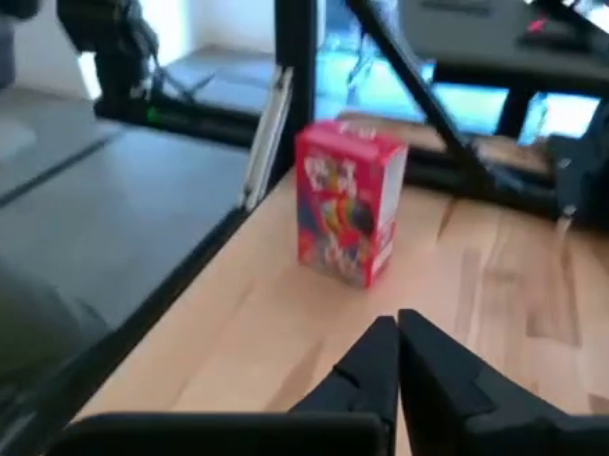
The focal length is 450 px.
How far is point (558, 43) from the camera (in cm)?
77.5
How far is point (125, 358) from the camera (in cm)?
31.2
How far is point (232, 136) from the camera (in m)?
0.56
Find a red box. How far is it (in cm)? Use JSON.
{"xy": [350, 158], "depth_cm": 31.5}
